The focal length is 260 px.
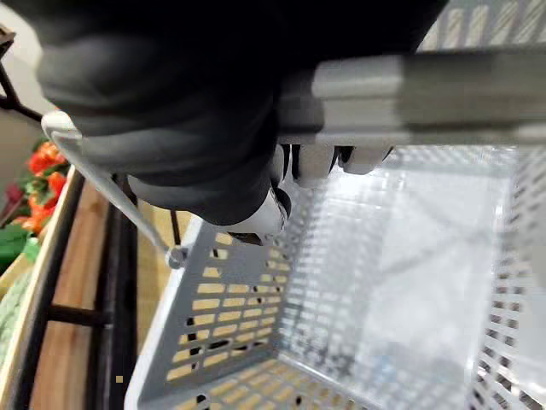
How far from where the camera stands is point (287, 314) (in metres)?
0.323

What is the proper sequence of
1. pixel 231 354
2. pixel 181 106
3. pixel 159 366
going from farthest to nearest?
pixel 231 354 → pixel 159 366 → pixel 181 106

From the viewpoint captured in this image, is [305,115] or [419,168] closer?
[305,115]

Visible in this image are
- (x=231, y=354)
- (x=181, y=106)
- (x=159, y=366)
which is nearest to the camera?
(x=181, y=106)

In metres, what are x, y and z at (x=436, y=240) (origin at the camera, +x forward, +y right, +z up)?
(0.274, 0.182, -0.029)

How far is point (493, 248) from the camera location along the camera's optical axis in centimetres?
24.8

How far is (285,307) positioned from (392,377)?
0.434ft

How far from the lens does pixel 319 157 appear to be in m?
0.093

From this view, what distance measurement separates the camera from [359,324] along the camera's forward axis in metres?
0.286

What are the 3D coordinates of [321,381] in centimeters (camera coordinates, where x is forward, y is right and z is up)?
(28.4, 6.2, -18.6)

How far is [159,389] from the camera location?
7.61 inches

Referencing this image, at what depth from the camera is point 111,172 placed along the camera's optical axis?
0.060 metres

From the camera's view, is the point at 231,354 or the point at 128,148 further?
the point at 231,354

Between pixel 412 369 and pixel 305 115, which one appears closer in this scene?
pixel 305 115

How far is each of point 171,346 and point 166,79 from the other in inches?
7.93

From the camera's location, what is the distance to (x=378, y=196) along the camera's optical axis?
312mm

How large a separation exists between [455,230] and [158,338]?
296 millimetres

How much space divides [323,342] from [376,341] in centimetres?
5.7

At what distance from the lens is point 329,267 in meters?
0.316

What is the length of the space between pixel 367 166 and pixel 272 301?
0.252 m

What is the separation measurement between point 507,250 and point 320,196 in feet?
0.638

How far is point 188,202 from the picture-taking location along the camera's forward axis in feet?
0.214

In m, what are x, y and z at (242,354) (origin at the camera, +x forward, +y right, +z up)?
(0.270, -0.024, -0.148)
